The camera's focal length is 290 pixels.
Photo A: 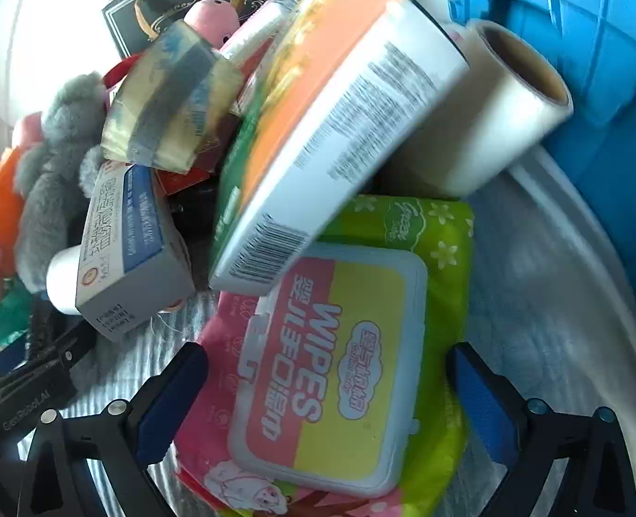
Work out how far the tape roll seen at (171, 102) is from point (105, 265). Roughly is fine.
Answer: 66 millimetres
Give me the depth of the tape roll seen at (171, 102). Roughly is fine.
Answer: The depth is 89 millimetres.
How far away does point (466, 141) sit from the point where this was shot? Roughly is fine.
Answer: About 84 millimetres from the camera.
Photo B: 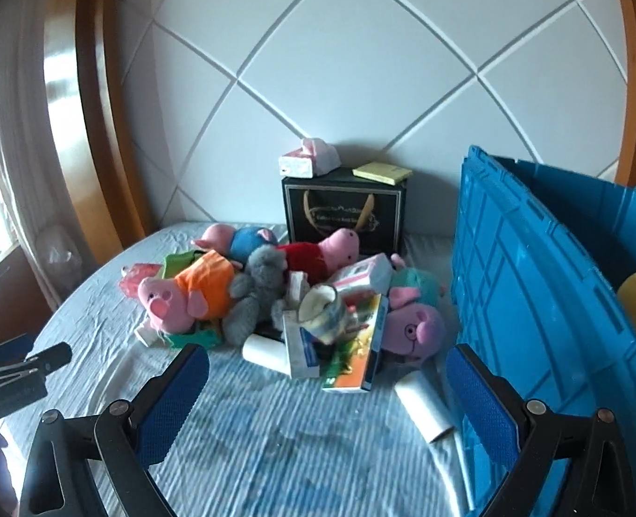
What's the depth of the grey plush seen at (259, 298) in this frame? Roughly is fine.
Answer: I'd say 474 millimetres.
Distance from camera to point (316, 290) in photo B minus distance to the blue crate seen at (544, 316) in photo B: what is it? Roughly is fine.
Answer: About 325 millimetres.
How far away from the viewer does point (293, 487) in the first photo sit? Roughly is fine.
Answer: 76 millimetres.
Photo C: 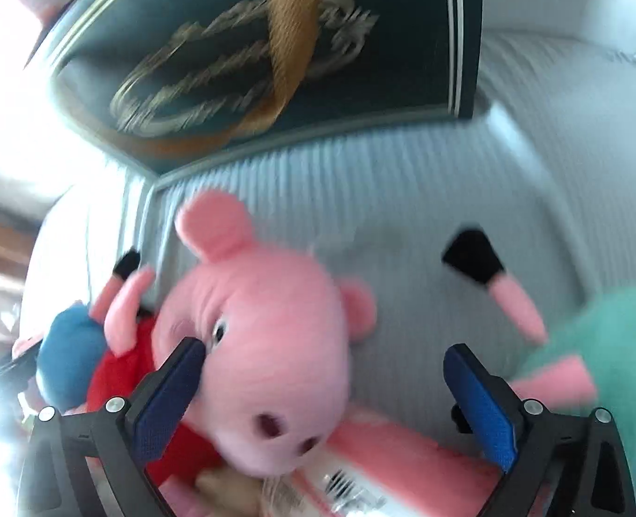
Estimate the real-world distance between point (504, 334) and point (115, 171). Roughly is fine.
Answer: approx 431 millimetres
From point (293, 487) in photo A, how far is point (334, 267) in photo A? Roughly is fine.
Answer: Just about 82 millimetres.
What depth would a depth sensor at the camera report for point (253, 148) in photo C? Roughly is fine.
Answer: 201 millimetres, roughly.
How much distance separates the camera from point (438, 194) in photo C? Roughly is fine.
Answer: Point (438, 194) in photo C sits about 154 millimetres away.
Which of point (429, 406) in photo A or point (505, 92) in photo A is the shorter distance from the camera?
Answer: It's point (505, 92) in photo A.
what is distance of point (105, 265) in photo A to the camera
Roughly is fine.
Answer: It's about 79 millimetres away.
